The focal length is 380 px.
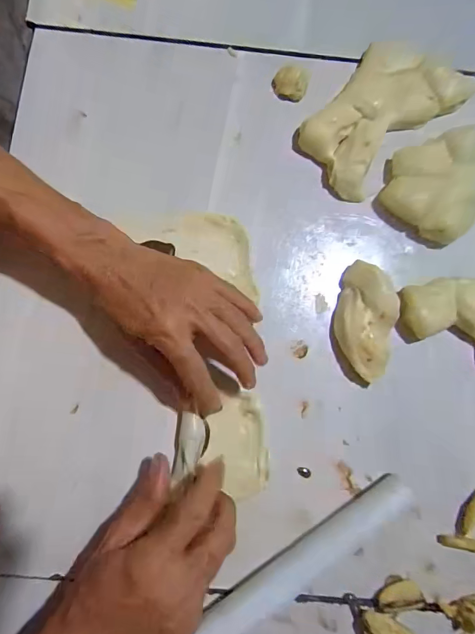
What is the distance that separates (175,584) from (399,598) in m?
0.186

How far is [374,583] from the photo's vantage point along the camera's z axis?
313 millimetres

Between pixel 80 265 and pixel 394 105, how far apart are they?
0.330 m

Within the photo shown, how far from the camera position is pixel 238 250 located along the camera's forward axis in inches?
13.99

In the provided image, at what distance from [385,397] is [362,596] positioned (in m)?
0.215

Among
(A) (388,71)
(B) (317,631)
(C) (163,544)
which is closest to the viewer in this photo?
(C) (163,544)

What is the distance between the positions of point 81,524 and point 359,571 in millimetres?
227

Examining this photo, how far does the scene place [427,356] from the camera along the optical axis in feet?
1.495

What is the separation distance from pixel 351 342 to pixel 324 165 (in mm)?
174

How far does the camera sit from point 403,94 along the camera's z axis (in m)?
0.367

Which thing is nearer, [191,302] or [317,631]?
[191,302]

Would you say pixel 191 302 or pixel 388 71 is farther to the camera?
pixel 388 71

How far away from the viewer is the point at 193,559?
247mm

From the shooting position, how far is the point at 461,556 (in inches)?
12.84

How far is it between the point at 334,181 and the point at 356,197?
26mm

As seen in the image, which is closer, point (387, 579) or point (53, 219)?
point (53, 219)

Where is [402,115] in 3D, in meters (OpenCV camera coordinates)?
(0.160, -0.197, 0.368)

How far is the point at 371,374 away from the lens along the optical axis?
33.1cm

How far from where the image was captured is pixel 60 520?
311 mm

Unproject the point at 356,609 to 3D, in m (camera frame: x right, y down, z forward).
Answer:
(0.091, 0.225, 0.309)

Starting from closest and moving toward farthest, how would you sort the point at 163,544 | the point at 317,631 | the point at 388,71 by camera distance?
the point at 163,544
the point at 317,631
the point at 388,71

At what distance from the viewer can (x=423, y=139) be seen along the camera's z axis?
0.378 meters

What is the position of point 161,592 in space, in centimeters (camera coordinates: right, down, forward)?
(-4.7, 16.6, 23.5)
